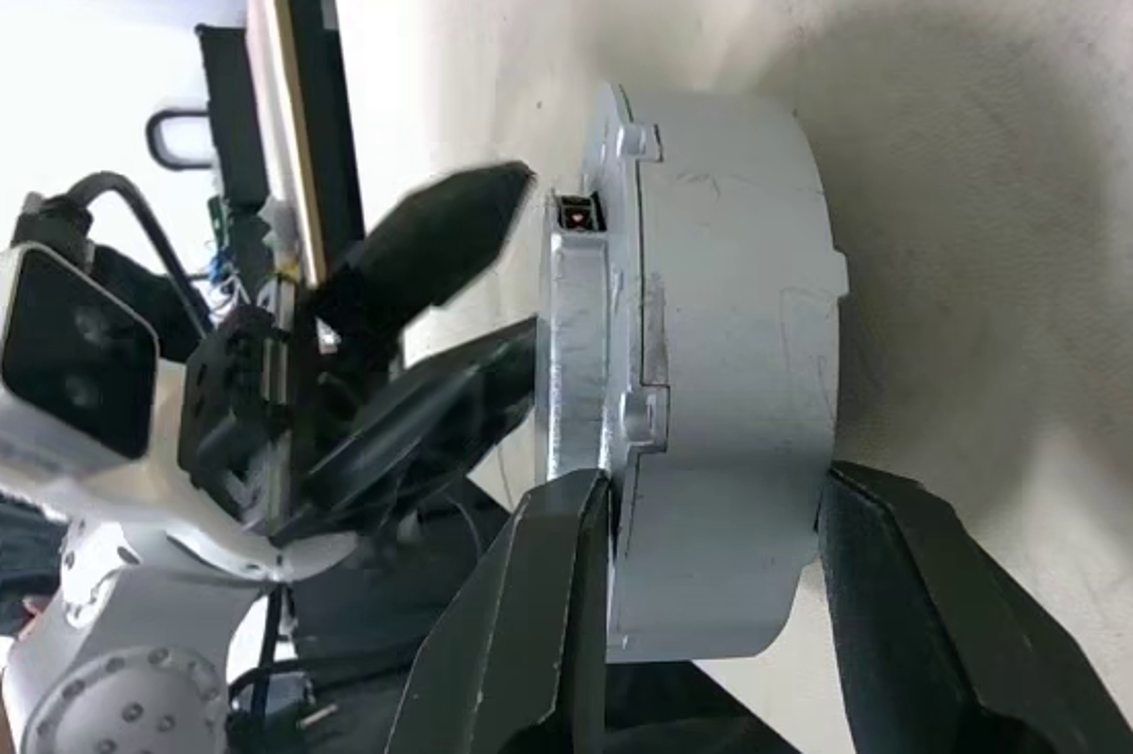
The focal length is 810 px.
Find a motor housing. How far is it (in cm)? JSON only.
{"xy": [689, 362], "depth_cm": 8.9}
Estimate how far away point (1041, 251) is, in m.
0.10
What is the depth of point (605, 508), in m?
0.09
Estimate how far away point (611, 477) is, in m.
0.10
